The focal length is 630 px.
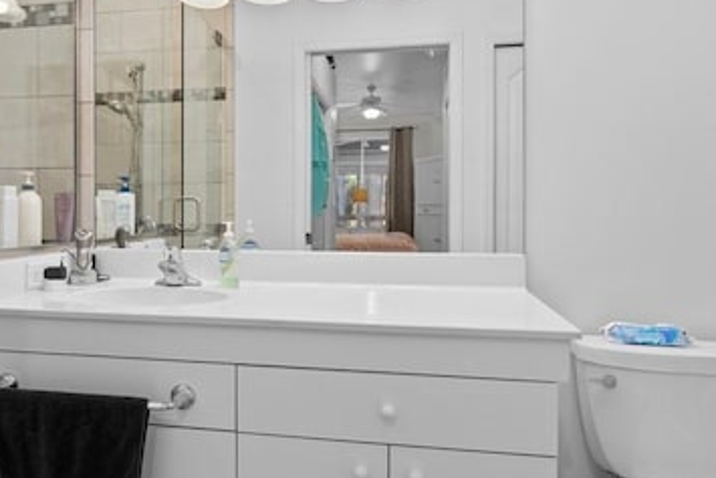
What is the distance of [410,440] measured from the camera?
1.24m

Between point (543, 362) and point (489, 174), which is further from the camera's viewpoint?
point (489, 174)

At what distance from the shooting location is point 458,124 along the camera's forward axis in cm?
175

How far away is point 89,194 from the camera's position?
1.87m

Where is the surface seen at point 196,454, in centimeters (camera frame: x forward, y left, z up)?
(129, 33, -44)

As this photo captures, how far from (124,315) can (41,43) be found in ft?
3.25

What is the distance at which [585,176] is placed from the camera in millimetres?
1756

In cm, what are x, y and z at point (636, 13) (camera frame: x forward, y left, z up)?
(172, -73, 60)

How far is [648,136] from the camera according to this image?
173 cm

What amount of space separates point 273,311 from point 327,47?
2.69 feet

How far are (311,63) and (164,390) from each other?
3.26 ft

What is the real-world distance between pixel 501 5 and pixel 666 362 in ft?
3.27

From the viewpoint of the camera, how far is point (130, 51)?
1868 mm

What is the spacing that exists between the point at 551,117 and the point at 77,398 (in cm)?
137

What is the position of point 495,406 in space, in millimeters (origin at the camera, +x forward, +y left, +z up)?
(1213, -250, -309)

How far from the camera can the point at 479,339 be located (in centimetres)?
121

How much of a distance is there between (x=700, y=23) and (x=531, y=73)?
43cm

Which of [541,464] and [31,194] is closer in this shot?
[541,464]

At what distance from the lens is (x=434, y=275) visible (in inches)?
69.4

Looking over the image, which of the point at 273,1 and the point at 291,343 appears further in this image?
the point at 273,1

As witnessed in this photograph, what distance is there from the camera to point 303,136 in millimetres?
1797
